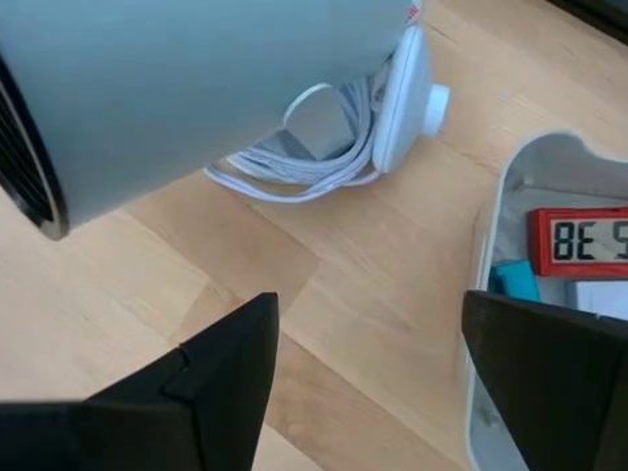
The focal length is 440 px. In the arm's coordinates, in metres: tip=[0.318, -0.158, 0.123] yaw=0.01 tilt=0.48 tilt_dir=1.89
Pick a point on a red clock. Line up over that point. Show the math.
Red clock: at (600, 240)
Spot straight below the gripper: (392, 295)
Offset right in the image ≈ 0.105 m
Offset up in the image ≈ 0.029 m
Image right, in the arm's axes = (cos(yaw), sin(yaw)) = (cos(0.01), sin(0.01)) = (1.000, 0.010)
Image up, in the arm's axes = (-sin(yaw), cos(yaw)) = (-0.010, 1.000)
Move = offset right × image right + offset up × image up = 0.105 × (1.000, 0.010) + 0.029 × (-0.010, 1.000) = (0.105, 0.030) m
Target = tip + move = (0.318, -0.158) + (0.105, 0.030) = (0.423, -0.128) m
Distance to move = √(0.105² + 0.030²) = 0.109 m
Lined up to begin with (within 0.02 m)? 0.109 ≥ 0.02, so no
